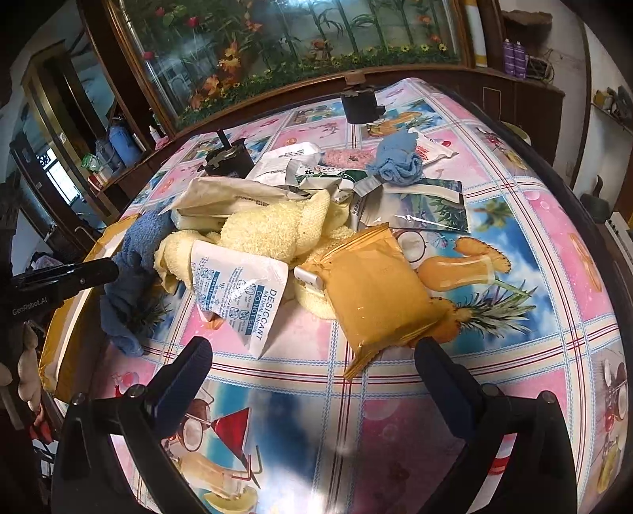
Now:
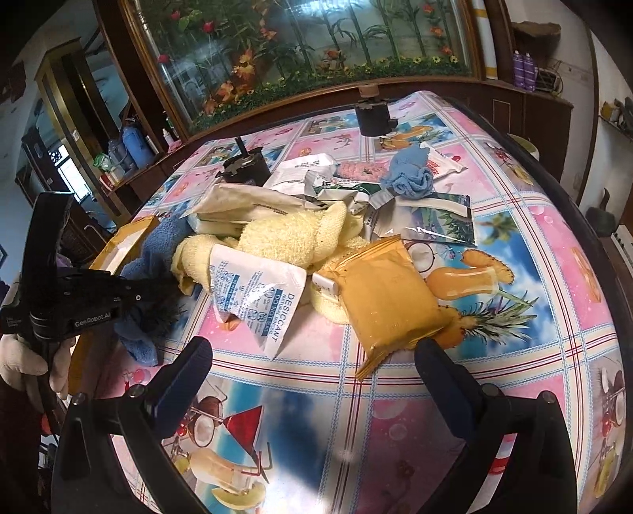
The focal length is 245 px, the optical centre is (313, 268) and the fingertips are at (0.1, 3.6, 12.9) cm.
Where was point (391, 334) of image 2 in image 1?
[380, 330]
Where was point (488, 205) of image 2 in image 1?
[481, 191]
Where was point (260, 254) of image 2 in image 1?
[240, 249]
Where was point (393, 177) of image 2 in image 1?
[380, 163]
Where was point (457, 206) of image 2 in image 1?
[449, 192]
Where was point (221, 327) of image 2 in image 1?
[205, 326]
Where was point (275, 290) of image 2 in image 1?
[256, 286]
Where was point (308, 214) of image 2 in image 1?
[289, 204]
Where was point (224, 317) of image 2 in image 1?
[208, 316]
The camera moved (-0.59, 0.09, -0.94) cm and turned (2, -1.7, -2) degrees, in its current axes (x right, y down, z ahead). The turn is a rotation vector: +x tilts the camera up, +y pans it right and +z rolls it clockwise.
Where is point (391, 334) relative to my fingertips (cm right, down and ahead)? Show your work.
In image 1: (380, 330)
Lens distortion: small
With the camera's turn undone = (380, 330) rotated by (-2, 1.7, 2) degrees = (386, 342)
Disparity in y = 342 − 334 = 8 px, too small to triangulate
Depth by eye ≈ 11.7 cm
Right of the camera ≈ 4.0 cm
Down from the camera ≈ 3.4 cm
From the fingertips = (right, down, depth) − fingertips = (4.0, 3.4, 11.7) − (0.1, 3.6, 12.9) = (3.9, -0.2, -1.2) cm
Would the fingertips close on that exact spot? maybe
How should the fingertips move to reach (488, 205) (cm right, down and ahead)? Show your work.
In image 1: (481, 191)
Lens distortion: too large to triangulate
Depth by eye ≈ 18.0 cm
Right of the camera ≈ 16.3 cm
Down from the camera ≈ -5.8 cm
From the fingertips = (right, down, depth) − fingertips = (16.3, -5.8, 18.0) − (0.1, 3.6, 12.9) = (16.2, -9.4, 5.1) cm
Would the fingertips close on that exact spot? no
